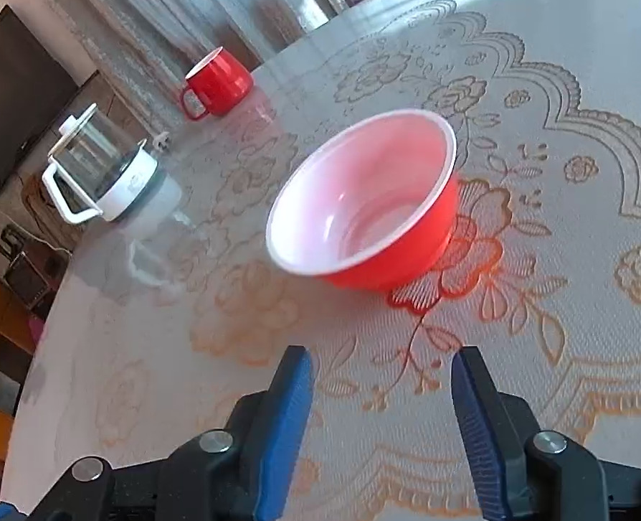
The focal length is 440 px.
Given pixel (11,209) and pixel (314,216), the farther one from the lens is pixel (11,209).
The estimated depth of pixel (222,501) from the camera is 69 millimetres.
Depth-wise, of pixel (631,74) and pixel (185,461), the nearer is pixel (185,461).
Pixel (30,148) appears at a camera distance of 1920 millimetres.
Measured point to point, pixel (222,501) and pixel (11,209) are 2781 millimetres apart.
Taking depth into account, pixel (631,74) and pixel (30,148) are 2491 millimetres apart.
